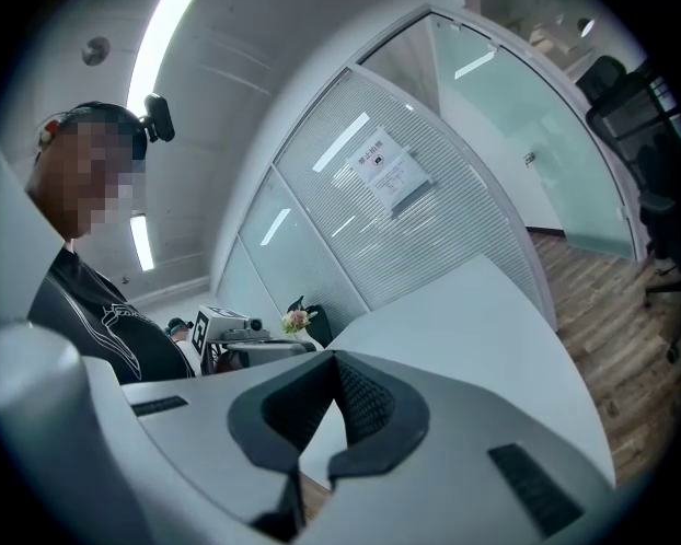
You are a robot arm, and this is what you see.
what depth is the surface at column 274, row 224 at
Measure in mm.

1639

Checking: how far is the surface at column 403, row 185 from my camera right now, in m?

0.914

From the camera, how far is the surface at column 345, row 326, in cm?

147.0

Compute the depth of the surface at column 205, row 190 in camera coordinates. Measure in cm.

223.9

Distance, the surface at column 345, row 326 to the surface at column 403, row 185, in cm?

122.0

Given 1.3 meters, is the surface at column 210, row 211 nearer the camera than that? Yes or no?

no

